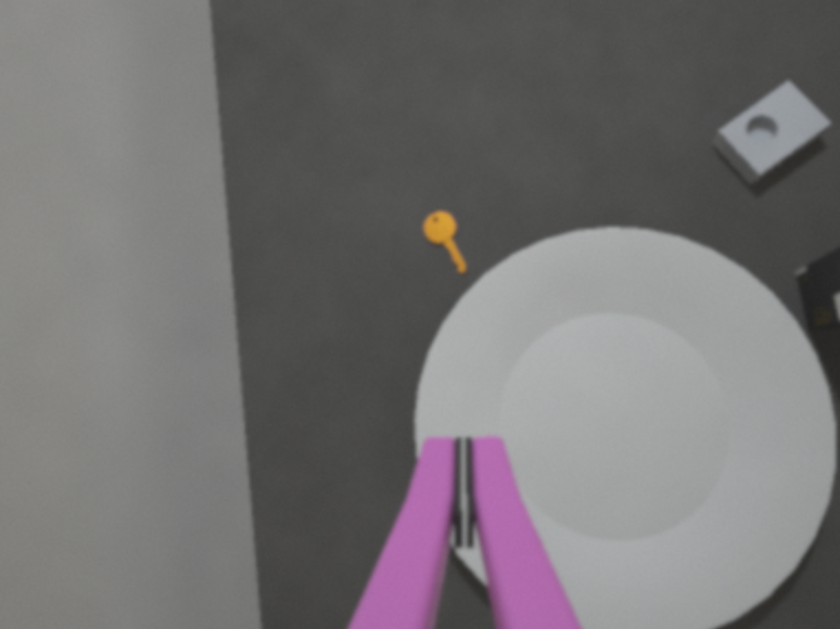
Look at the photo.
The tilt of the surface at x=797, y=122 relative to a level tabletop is 0 deg.
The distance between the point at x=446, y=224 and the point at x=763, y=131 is 0.236 m.
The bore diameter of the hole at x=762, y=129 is 0.021 m.
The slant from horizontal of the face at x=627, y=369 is 0 deg.
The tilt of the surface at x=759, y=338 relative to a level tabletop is 20 deg.
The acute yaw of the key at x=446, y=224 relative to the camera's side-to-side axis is 55 deg.
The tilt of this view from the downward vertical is 17 deg.
